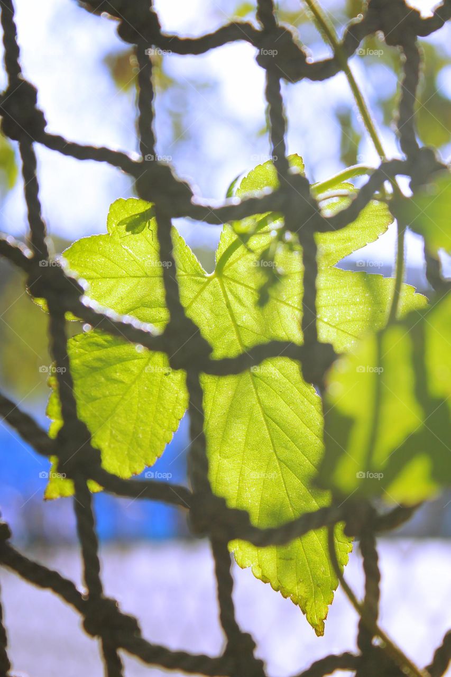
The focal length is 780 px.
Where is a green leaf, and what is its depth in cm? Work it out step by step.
Pixel: (246, 401)
Opposite edges: (141, 202), (321, 631)
Size in pixels = √((321 - 141)² + (631 - 202)²) = 465 px
Actual size ≈ 14.8 cm
Depth = focal length × actual size / size in pixels = 780 × 14.8 / 465 = 24.8 cm
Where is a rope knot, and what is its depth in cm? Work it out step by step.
Pixel: (217, 518)
Opposite edges: (190, 507), (247, 529)
Size in pixels = √((247 - 190)² + (529 - 507)²) = 61 px
Actual size ≈ 1.7 cm
Depth = focal length × actual size / size in pixels = 780 × 1.7 / 61 = 21.7 cm
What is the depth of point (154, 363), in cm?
25.3
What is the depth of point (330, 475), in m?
0.186
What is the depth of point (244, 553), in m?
0.240
